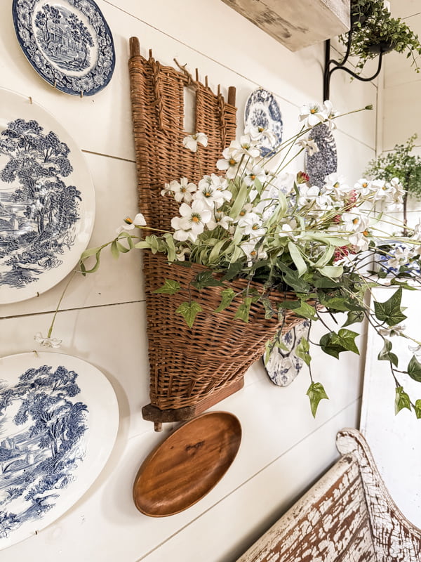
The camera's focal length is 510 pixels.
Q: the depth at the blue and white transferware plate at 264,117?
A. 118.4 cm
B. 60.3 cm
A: A
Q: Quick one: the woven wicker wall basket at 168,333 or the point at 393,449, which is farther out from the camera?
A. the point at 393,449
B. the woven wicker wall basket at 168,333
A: A
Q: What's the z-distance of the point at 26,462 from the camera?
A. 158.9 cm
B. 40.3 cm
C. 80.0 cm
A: C
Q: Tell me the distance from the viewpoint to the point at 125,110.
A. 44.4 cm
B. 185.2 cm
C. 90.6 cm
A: C
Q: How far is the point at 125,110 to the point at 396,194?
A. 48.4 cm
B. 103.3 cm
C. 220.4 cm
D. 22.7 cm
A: A
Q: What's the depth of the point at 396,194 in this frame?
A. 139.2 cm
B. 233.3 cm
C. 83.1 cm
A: C
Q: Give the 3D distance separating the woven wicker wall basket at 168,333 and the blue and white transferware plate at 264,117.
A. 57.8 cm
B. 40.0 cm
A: A
